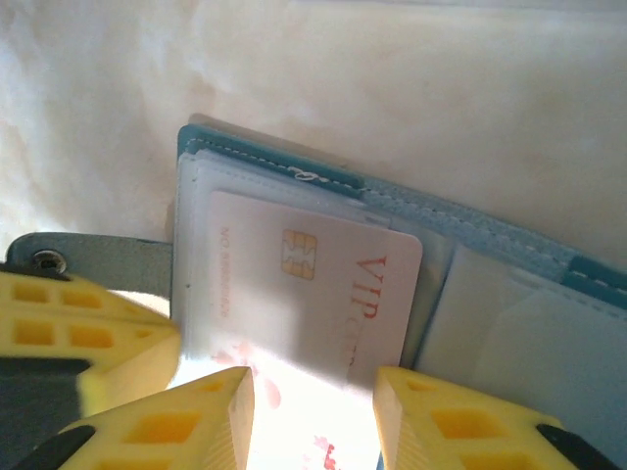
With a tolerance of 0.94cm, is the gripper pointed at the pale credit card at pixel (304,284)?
no

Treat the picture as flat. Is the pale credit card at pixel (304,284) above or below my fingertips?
above

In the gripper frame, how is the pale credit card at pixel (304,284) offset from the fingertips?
0.3cm left; 2.1cm up; 1.2cm forward

